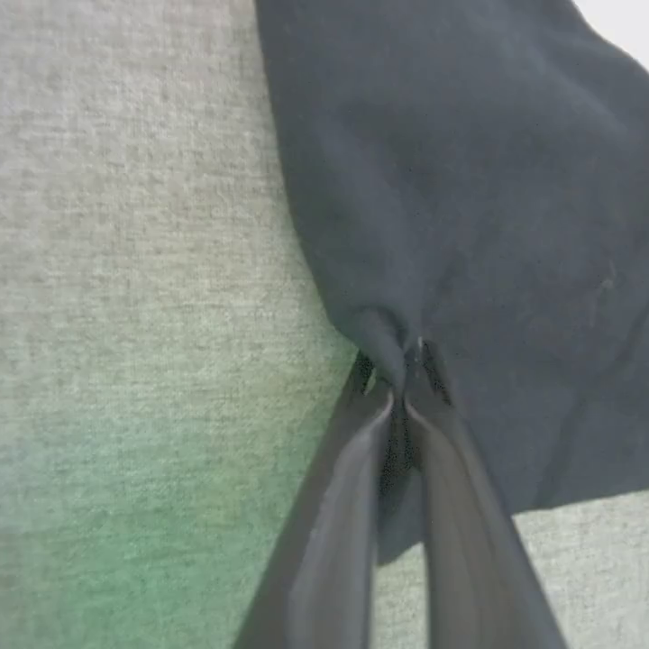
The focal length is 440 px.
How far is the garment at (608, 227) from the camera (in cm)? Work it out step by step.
Real span ~ 13.0 cm
Opposite edges: (608, 43), (608, 495)
Span in the image = 495 - 43 = 452 px
Depth = focal length * real span / span in the image = 440 * 13.0 / 452 = 12.7 cm
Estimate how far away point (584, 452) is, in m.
0.124
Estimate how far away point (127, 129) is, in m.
0.087
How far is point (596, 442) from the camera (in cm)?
12.5
